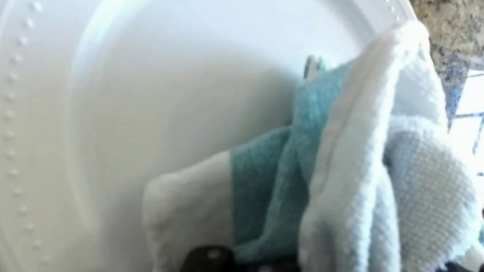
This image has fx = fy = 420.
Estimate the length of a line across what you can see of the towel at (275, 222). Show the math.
Actual size ≈ 9.3 cm
Edges: (154, 262), (464, 161)
Size in the image = sqrt((464 - 154)^2 + (262 - 161)^2) = 326 px
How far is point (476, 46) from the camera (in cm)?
24.4
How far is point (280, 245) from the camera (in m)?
0.118
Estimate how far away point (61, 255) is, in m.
0.126
